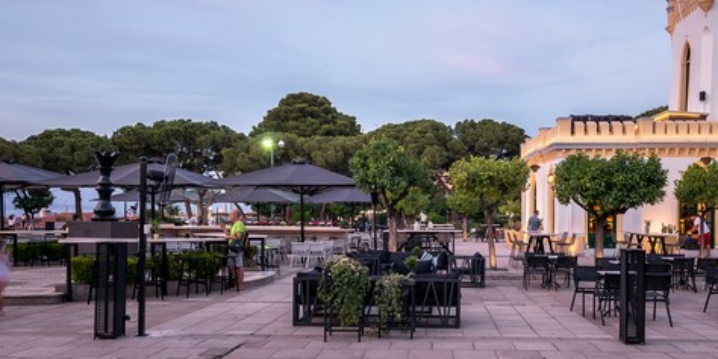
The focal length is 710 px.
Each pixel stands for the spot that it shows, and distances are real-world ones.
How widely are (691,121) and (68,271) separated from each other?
78.0ft

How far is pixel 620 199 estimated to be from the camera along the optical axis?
16.1 meters

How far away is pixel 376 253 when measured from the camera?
1335 cm

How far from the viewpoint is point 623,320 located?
8.49 meters

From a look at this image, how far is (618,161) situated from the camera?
16379 millimetres

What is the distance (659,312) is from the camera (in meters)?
11.1

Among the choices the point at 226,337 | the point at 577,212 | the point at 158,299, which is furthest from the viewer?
the point at 577,212

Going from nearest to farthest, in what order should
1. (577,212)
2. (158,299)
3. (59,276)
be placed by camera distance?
(158,299), (59,276), (577,212)

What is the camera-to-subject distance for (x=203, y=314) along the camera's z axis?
35.6 ft

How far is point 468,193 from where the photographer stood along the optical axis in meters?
17.9

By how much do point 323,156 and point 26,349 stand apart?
34.4m

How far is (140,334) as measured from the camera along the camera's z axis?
8.94 m

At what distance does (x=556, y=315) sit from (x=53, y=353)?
6.89 m

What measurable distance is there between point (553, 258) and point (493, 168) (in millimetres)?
3761

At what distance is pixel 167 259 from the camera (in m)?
13.3

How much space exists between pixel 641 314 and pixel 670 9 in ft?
95.3

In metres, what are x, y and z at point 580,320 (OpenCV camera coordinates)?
(3.24, 2.04, 10.33)

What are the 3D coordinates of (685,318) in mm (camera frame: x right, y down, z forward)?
(4875, 2068, 10508)

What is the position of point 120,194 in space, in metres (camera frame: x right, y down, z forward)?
(-7.41, 0.44, 22.48)

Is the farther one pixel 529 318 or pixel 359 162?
pixel 359 162

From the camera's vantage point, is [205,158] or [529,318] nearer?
[529,318]

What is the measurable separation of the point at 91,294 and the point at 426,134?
35.7m

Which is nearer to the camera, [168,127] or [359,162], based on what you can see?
[359,162]
